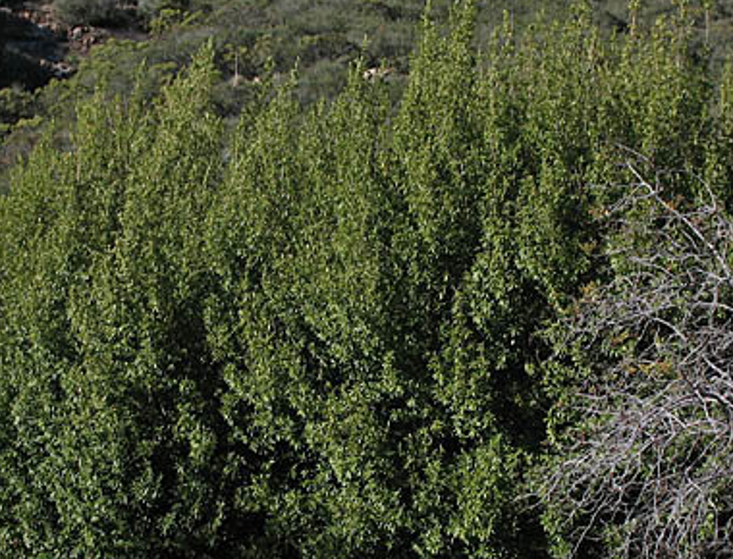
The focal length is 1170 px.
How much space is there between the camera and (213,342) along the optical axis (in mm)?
14527

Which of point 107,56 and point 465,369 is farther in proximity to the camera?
point 107,56

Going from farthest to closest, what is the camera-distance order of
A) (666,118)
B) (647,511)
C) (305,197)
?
(305,197), (666,118), (647,511)

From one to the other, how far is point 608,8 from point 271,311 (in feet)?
102

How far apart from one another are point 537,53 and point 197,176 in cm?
605

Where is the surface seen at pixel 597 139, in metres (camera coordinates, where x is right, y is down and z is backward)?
(2.37, -1.43, -12.04)

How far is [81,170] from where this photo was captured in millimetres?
19508

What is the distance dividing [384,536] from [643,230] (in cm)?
459

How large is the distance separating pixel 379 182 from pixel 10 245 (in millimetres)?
9222

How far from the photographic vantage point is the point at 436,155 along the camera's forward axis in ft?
41.2

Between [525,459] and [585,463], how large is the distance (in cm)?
183

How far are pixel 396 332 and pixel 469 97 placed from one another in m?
2.77

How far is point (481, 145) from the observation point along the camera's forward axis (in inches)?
497

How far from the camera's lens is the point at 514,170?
12337mm

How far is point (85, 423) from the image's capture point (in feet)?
51.8

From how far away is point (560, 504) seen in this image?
34.3 feet

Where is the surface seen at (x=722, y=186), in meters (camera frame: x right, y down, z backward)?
(3.53, -0.93, -11.55)

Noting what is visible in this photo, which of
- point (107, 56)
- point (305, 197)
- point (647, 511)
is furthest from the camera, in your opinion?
point (107, 56)

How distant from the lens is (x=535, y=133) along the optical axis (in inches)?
477

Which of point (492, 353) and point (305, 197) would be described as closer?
point (492, 353)

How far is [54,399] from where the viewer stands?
1709 cm

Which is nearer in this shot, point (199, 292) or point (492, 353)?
point (492, 353)

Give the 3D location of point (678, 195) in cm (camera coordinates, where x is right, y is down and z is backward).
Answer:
(306, -82, -1145)
